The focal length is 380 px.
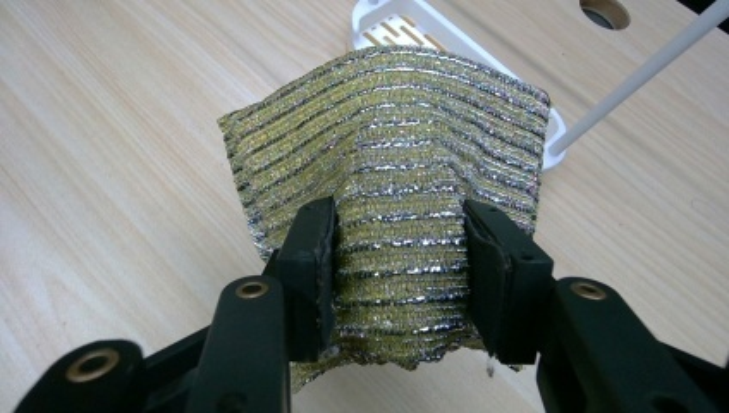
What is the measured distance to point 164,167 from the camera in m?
0.21

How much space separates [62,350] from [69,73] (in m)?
0.17

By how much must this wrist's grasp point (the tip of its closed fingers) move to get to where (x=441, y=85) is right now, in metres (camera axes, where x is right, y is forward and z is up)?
(0.015, 0.001, 0.043)

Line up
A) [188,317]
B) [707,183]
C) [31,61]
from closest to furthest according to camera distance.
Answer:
[188,317] < [31,61] < [707,183]

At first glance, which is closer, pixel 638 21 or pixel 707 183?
pixel 707 183

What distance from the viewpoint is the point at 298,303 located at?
74mm

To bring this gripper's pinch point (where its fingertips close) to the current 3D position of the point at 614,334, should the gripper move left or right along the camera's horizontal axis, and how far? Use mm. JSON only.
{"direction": "right", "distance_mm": 30}

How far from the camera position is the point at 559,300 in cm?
6.7

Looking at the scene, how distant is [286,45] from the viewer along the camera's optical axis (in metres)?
0.26

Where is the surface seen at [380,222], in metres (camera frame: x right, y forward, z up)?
(0.004, 0.089, -0.004)

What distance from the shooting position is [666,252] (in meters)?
0.24

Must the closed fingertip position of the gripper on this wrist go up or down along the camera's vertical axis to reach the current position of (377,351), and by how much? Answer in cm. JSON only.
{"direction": "down", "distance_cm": 2.7}

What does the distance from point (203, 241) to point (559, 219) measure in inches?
8.46

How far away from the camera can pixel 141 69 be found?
0.774 ft

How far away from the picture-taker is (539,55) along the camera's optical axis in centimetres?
30.2

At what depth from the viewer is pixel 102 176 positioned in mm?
203

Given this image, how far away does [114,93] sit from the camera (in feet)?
0.74

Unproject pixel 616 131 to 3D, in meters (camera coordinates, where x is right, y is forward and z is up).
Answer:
(0.191, 0.281, 0.056)

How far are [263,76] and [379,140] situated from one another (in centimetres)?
18.0

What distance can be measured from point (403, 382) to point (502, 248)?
135 millimetres

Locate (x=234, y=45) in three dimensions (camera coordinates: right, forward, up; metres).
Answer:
(-0.089, 0.255, 0.110)

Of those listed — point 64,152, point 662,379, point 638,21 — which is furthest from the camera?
point 638,21

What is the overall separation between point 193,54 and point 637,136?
0.33m

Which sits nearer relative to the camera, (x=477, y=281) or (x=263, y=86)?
(x=477, y=281)

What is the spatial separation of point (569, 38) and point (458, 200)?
0.31 meters

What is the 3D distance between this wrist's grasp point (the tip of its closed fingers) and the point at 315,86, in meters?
0.05
